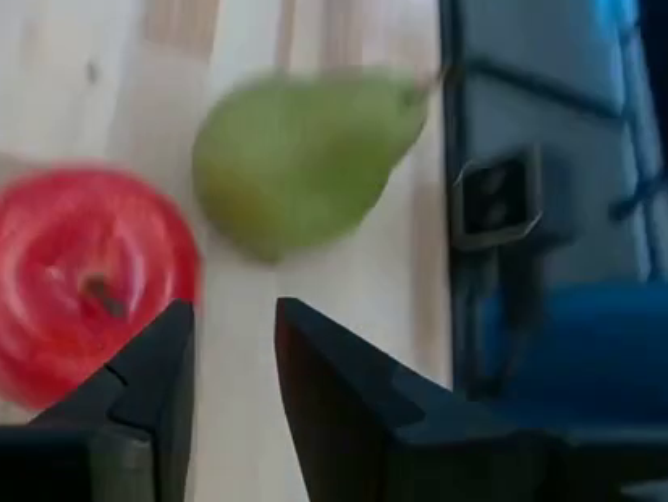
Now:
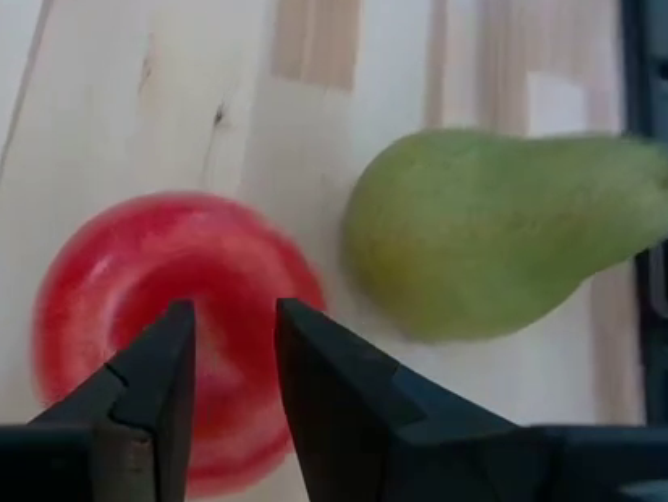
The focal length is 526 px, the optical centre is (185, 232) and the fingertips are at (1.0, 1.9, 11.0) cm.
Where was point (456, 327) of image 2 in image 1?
[284, 245]
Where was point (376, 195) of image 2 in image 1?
[214, 137]
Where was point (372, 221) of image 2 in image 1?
[213, 158]
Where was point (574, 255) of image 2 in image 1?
[353, 169]
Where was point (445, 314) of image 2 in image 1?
[274, 234]
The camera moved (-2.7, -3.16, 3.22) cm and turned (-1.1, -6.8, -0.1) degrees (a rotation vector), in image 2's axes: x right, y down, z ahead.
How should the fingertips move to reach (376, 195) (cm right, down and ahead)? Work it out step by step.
Same point in image 1: (214, 137)
Lens distortion: small
With the camera's turn undone = (214, 137) rotated by (1.1, 6.8, 0.1) degrees = (278, 125)
Shift in x = 278 − 376 = -98 px
Pixels from centre = 278 − 185 = 93 px
Depth = (focal length × move right − pixels from centre × move ahead) ÷ shift = (526 × (-2.7) − 93 × 3.22) ÷ (-98) = (-1420.2 − 299.46) ÷ (-98) = -1719.66 ÷ (-98) = 17.5 cm
Right of the camera = (x − centre x) × depth ÷ focal length = (376 − 185) × 17.5 ÷ 526 = 6.4 cm
Down from the camera = (y − centre y) × depth ÷ focal length = (195 − 232) × 17.5 ÷ 526 = -1.2 cm
From the fingertips = (right, down, depth) − fingertips = (6.4, -1.2, 17.5) − (1.0, 1.9, 11.0) = (5.4, -3.1, 6.5) cm
Between the fingers? no
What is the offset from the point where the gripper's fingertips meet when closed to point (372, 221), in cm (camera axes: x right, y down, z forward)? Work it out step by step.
Same point in image 1: (213, 158)
Lens distortion: small
With the camera's turn undone = (213, 158) rotated by (1.1, 6.8, 0.1) degrees = (277, 147)
Shift in x = 277 − 372 = -95 px
Pixels from centre = 277 − 185 = 92 px
Depth = (focal length × move right − pixels from centre × move ahead) ÷ shift = (526 × (-2.7) − 92 × 3.22) ÷ (-95) = (-1420.2 − 296.24) ÷ (-95) = -1716.44 ÷ (-95) = 18.1 cm
Right of the camera = (x − centre x) × depth ÷ focal length = (372 − 185) × 18.1 ÷ 526 = 6.4 cm
Down from the camera = (y − centre y) × depth ÷ focal length = (221 − 232) × 18.1 ÷ 526 = -0.4 cm
From the fingertips = (right, down, depth) − fingertips = (6.4, -0.4, 18.1) − (1.0, 1.9, 11.0) = (5.4, -2.3, 7.1) cm
Between the fingers? no
